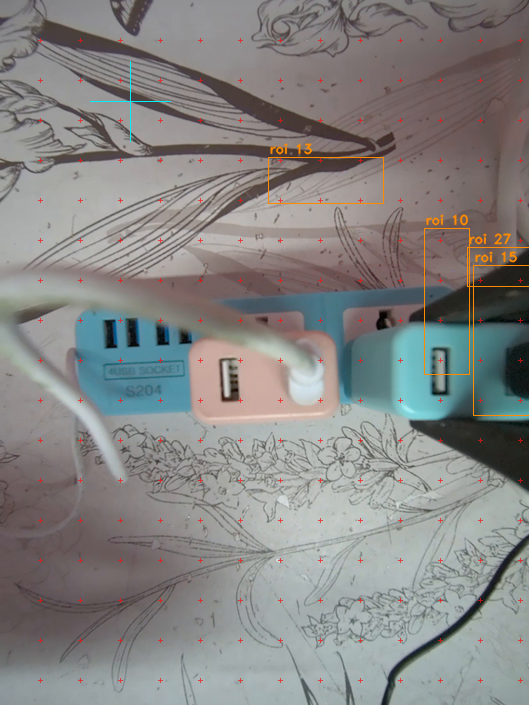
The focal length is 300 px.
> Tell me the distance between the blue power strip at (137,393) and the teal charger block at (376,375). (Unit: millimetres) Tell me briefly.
Estimated: 87 mm.
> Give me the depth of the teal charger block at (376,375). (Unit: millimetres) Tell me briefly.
86 mm, roughly.
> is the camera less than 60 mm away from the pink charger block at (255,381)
No
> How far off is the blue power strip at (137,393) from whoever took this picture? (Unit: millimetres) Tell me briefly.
About 121 mm from the camera.
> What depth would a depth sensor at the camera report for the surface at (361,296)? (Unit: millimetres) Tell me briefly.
Roughly 120 mm from the viewpoint.
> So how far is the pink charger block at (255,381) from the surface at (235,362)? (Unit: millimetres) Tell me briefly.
Looks like 8 mm.
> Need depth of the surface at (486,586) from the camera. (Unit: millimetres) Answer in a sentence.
The surface at (486,586) sits about 150 mm away.
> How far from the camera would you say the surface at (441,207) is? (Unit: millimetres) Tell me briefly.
164 mm from the camera.
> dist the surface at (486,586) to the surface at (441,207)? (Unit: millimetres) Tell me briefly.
approx 201 mm
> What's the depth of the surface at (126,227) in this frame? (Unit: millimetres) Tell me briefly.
About 166 mm from the camera.
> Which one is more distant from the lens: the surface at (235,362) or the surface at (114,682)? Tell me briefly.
The surface at (114,682).
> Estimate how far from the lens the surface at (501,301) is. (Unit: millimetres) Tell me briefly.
Roughly 65 mm.
